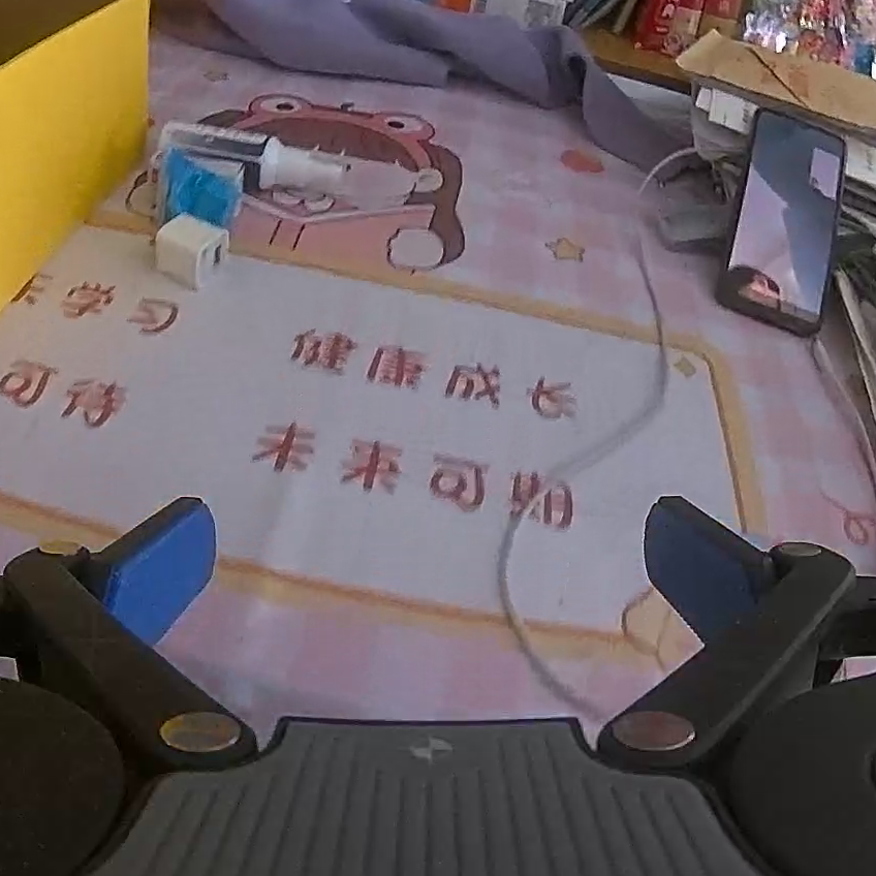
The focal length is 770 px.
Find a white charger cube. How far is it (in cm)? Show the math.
Position in the image: (193, 252)
Opposite edges: (171, 279), (202, 222)
Size in pixels = √((202 - 171)² + (279 - 222)²) = 65 px
True size ≈ 3.3 cm
Distance from the camera = focal length × true size / size in pixels = 770 × 3.3 / 65 = 39.1 cm
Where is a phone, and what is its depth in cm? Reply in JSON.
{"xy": [781, 225], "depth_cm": 45.9}
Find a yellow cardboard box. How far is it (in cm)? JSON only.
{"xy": [30, 153], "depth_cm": 32.8}
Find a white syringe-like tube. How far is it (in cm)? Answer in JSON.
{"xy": [306, 166], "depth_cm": 45.1}
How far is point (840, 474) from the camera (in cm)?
35.0
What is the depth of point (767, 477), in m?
0.341
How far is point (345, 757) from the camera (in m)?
0.053
